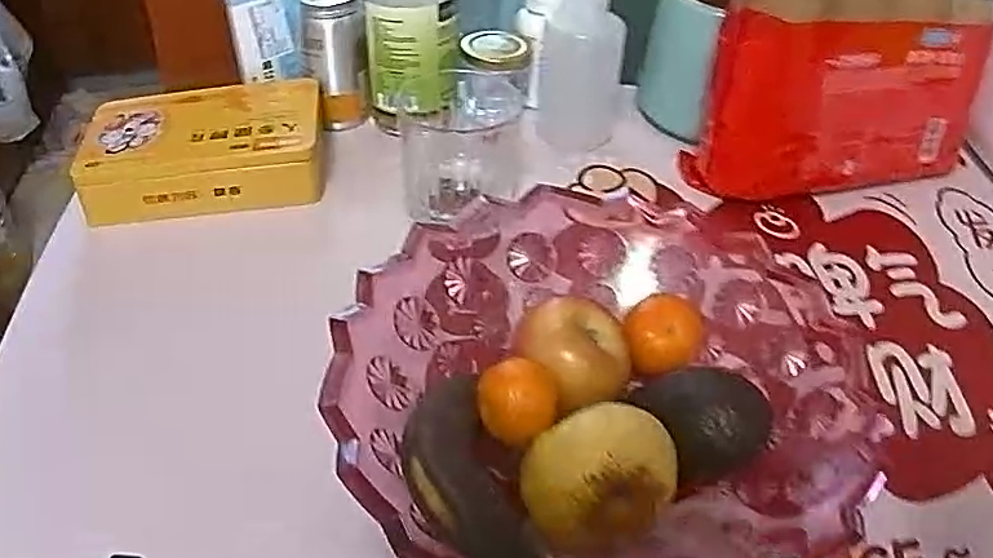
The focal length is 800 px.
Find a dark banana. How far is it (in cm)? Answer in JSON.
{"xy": [470, 500], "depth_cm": 32.5}
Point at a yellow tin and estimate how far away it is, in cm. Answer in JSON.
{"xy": [199, 151], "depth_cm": 52.9}
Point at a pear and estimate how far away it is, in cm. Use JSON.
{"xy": [599, 474], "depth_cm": 33.6}
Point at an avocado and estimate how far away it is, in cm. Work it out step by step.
Location: (709, 423)
Endpoints: (684, 368), (738, 471)
Size in the image = √((738 - 684)² + (471 - 368)²) = 116 px
Real size ≈ 5.8 cm
Distance from the camera = focal length · real size / size in the image = 800 · 5.8 / 116 = 40.0 cm
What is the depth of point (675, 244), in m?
0.453
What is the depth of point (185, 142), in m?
0.535
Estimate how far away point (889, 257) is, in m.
0.533
